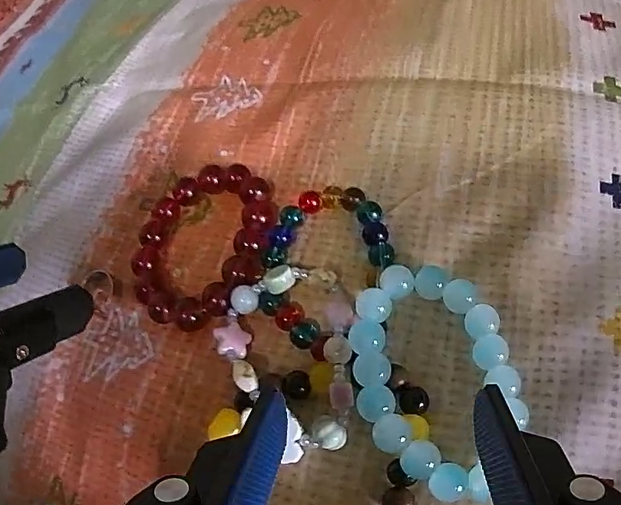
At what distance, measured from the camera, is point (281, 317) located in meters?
0.169

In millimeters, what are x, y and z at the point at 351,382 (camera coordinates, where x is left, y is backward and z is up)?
(-12, -145, -41)

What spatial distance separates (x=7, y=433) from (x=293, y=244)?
0.166 meters

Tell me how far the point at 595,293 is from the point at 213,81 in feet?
0.723

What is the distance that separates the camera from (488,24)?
8.39 inches

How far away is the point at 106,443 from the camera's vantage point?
16.6 centimetres

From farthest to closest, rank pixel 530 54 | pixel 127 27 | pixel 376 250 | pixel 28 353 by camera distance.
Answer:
pixel 127 27
pixel 530 54
pixel 376 250
pixel 28 353

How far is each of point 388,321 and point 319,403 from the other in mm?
36

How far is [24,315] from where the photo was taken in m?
0.133

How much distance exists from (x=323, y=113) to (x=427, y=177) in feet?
0.210

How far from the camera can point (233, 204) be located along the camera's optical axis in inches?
8.09

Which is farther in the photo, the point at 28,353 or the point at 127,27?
the point at 127,27

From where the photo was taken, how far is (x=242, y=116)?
231 mm

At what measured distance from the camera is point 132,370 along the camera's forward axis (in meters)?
0.178

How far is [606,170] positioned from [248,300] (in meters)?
0.146

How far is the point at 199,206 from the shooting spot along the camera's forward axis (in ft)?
0.693

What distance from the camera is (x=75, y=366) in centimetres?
18.8

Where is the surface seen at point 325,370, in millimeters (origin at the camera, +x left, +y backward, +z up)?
(-5, -153, -39)

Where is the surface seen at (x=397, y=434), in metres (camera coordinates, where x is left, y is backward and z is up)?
(-0.024, -0.126, -0.052)

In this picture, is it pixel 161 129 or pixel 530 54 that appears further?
pixel 161 129

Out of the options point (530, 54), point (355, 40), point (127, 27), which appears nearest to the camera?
point (530, 54)

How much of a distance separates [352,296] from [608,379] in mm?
92

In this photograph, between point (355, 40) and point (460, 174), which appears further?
point (355, 40)
